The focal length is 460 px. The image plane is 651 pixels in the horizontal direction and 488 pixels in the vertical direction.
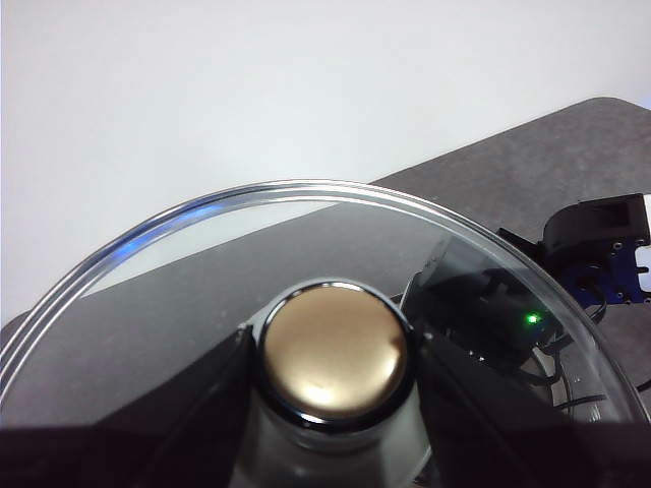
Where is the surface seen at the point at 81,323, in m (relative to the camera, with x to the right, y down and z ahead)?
(-0.440, 0.139, 0.813)

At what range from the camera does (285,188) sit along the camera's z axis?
20.5cm

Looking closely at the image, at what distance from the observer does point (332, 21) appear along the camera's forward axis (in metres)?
0.760

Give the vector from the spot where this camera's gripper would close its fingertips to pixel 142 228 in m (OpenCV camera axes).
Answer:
(-0.077, -0.034, 0.055)

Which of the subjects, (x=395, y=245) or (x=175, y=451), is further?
(x=395, y=245)

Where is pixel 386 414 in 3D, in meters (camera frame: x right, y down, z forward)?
(0.012, 0.040, 0.109)

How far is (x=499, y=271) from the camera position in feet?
0.695

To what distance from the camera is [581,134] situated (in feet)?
3.270

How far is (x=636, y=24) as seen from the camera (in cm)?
102.5

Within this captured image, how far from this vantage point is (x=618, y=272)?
361mm

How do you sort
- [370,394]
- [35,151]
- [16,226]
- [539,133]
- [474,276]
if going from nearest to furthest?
[370,394] → [474,276] → [35,151] → [16,226] → [539,133]

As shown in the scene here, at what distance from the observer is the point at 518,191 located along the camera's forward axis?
2.899 ft

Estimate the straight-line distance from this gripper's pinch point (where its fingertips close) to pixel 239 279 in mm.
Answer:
721

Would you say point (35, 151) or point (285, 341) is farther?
point (35, 151)

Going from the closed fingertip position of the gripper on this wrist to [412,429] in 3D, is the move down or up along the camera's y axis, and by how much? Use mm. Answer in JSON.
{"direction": "down", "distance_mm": 25}

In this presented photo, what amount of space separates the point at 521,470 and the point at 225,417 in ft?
0.197

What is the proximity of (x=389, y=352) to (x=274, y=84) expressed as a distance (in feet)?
2.433

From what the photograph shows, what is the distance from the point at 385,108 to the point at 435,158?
0.622 ft

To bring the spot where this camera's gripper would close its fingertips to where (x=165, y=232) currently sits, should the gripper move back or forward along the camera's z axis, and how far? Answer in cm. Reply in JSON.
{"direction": "forward", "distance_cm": 6.1}

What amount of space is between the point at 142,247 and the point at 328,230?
707mm

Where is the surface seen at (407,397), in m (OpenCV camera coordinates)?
(0.018, 0.037, 0.113)

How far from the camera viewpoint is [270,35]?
732 millimetres

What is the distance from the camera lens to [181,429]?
7.9cm

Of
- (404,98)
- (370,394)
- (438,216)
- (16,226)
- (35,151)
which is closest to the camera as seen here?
(370,394)

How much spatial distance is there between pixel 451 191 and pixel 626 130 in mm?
416

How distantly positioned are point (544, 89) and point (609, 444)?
1.127 metres
